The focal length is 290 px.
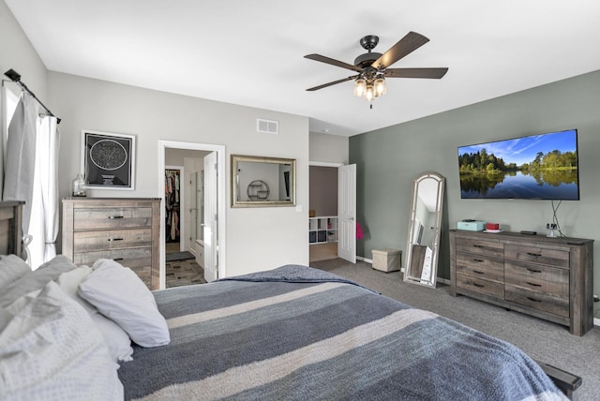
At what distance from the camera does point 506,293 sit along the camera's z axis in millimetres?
3375

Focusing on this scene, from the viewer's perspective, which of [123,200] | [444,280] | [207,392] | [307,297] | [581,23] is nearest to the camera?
[207,392]

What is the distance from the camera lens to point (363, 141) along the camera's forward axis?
6.02 metres

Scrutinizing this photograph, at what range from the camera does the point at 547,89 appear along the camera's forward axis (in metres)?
3.44

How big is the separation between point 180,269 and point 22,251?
3580 mm

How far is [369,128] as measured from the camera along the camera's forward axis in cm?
567

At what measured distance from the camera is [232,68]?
3.04 m

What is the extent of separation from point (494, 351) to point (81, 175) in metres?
3.86

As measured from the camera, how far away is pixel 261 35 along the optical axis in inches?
95.3

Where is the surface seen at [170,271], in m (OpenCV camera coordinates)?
(-2.27, 1.24, 5.08)

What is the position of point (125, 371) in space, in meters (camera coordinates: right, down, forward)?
(-0.66, 0.65, 1.10)

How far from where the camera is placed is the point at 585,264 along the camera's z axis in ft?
9.39

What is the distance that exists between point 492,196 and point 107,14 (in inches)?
179

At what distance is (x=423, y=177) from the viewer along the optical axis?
15.6 feet

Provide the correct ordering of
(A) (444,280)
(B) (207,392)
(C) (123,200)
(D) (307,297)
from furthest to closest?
(A) (444,280)
(C) (123,200)
(D) (307,297)
(B) (207,392)

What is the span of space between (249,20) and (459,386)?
255 cm

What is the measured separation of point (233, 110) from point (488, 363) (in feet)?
13.1

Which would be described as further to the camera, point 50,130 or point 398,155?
point 398,155

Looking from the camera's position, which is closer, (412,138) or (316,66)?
(316,66)

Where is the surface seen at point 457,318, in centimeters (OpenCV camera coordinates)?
(177, 132, 327)

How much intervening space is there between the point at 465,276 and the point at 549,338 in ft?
3.60

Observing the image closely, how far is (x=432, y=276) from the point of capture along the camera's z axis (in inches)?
173

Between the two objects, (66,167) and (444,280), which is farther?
(444,280)
